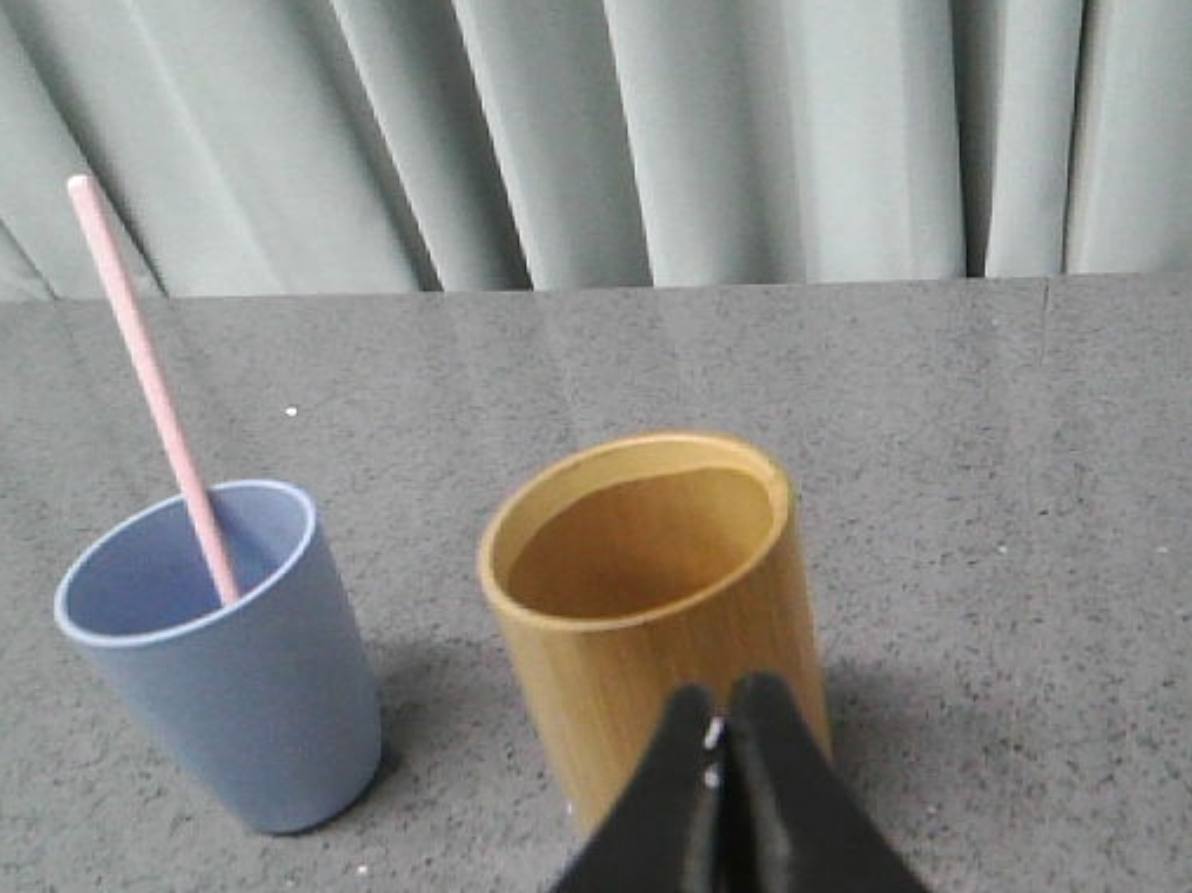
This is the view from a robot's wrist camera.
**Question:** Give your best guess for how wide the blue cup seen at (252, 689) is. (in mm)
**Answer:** roughly 71 mm

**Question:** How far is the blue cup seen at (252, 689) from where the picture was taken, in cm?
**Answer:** Roughly 34.7 cm.

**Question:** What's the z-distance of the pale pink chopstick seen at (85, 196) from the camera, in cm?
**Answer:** Roughly 36.3 cm from the viewpoint.

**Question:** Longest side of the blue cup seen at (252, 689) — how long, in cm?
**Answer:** About 11.7 cm.

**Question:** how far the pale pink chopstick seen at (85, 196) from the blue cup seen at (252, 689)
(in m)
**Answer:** Approximately 0.162 m.

